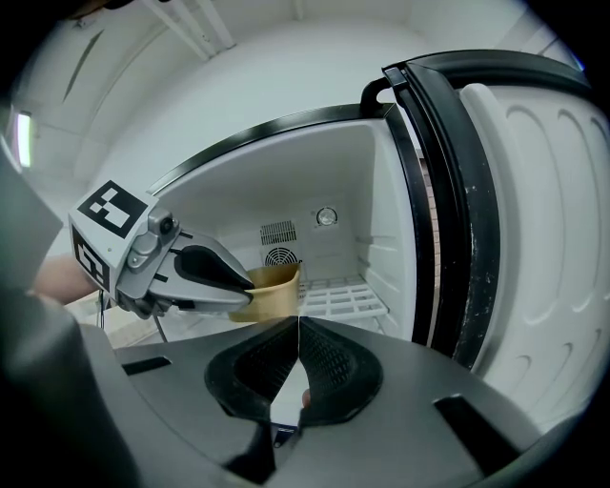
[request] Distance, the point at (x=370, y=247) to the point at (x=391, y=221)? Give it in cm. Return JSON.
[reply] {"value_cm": 7.9}
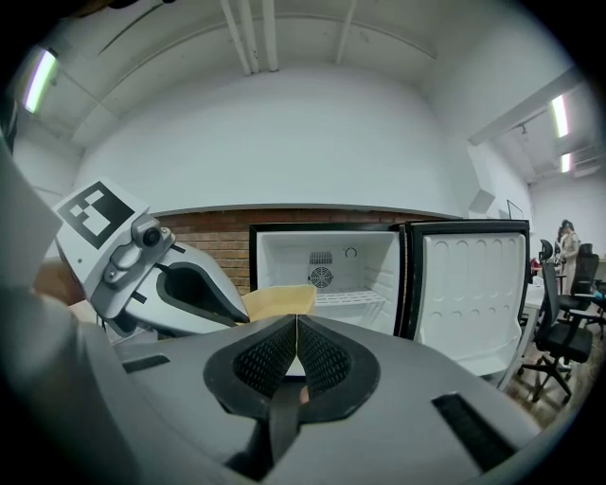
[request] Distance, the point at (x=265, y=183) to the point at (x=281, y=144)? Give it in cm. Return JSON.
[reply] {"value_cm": 27.5}
